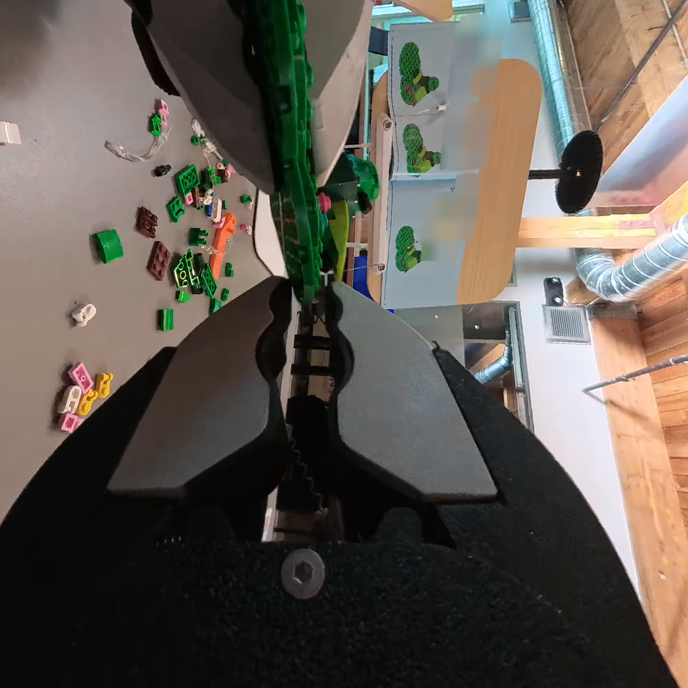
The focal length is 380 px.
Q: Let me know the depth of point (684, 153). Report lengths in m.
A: 2.42 metres
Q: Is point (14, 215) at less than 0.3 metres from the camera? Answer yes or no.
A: yes
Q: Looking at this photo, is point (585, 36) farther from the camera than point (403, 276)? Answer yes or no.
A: yes
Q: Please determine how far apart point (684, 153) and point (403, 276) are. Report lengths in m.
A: 2.89 metres
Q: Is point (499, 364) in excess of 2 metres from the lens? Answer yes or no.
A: yes
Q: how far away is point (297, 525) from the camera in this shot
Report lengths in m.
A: 3.34 metres
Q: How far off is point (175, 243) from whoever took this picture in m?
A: 0.28 metres
